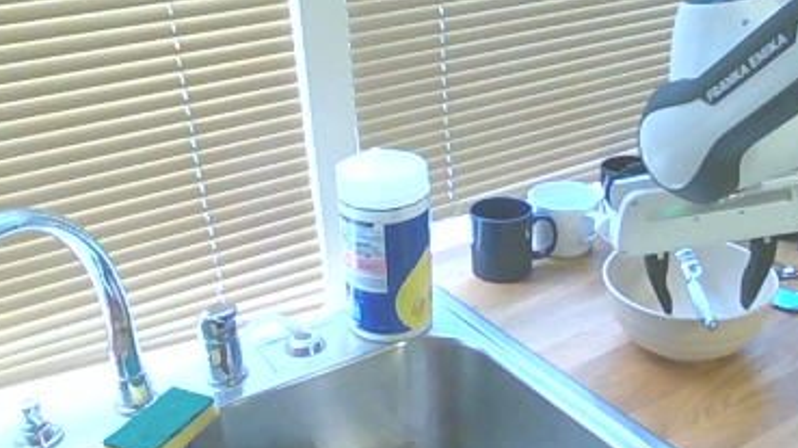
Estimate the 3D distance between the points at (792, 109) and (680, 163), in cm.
10.5
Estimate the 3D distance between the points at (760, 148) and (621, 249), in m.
0.229
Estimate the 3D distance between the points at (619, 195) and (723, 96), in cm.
23.8
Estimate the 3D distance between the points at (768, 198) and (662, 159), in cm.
22.5
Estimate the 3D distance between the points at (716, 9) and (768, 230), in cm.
24.8
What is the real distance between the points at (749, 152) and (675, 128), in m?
0.054
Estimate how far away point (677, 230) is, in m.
0.829
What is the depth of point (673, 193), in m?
0.665
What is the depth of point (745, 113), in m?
0.580
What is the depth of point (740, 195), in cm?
81.5
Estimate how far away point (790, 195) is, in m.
0.818
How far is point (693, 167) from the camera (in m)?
0.634
